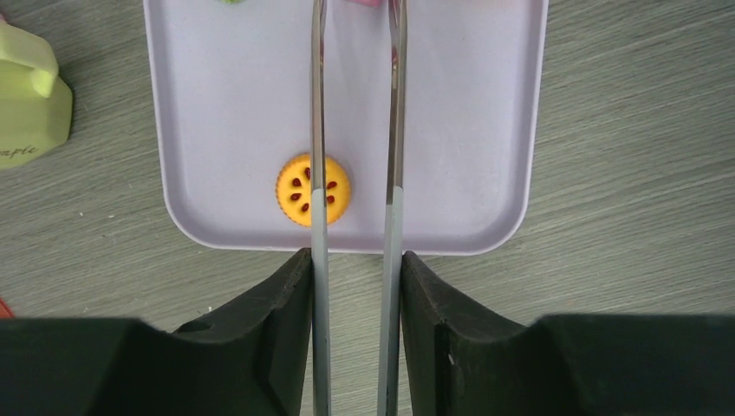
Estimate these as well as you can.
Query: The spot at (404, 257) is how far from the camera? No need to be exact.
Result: 13 cm
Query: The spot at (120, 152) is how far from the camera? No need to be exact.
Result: 24 cm
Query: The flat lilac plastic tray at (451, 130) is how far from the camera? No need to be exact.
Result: 22 cm
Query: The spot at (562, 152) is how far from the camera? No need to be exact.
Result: 22 cm
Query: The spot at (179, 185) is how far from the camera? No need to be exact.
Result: 24 cm
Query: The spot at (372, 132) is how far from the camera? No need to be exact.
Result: 23 cm
